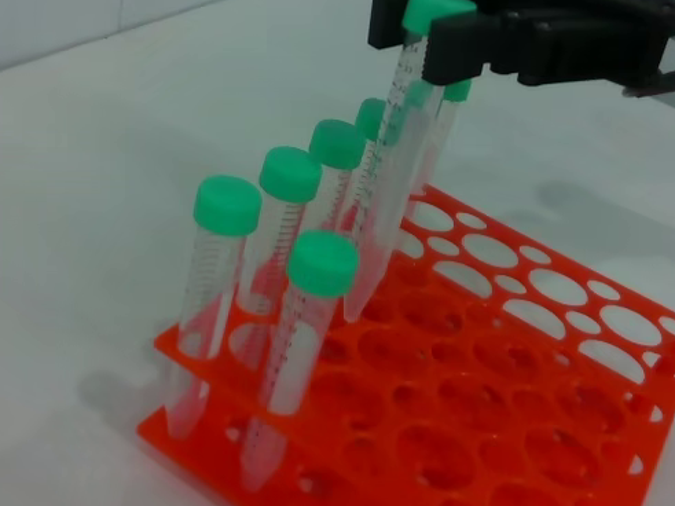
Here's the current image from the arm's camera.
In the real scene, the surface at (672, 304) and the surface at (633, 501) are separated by 251 mm, point to point.
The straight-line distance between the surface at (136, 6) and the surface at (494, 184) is 290 mm.
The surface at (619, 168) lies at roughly 668 mm from the camera.
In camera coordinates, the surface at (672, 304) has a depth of 521 mm.
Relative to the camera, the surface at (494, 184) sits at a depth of 584 mm.
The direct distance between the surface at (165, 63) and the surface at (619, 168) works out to 355 mm.
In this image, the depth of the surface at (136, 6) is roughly 618 mm.
